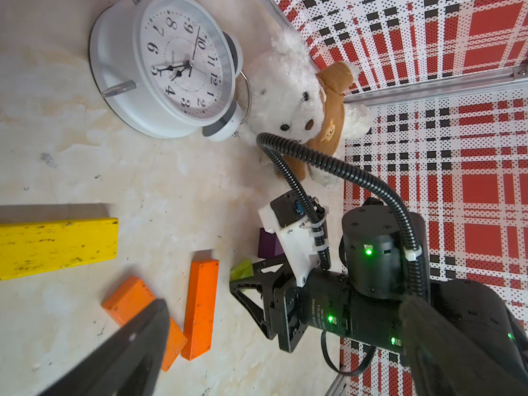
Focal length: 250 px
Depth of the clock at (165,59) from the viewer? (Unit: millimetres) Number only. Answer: 202
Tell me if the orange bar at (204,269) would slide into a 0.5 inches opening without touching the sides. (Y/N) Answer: N
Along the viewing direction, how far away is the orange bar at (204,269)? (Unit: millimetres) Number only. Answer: 272
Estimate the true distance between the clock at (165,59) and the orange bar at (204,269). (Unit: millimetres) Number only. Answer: 197
